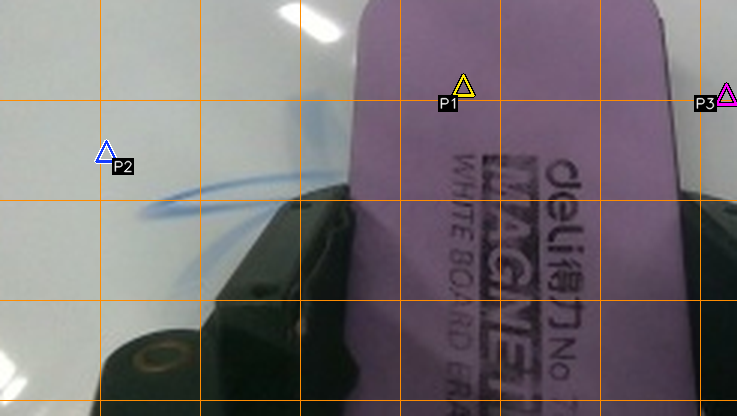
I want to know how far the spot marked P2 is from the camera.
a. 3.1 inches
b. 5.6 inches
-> b.
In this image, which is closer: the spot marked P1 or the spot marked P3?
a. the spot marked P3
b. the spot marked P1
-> b.
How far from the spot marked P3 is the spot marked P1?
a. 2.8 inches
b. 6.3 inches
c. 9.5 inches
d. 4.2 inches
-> a.
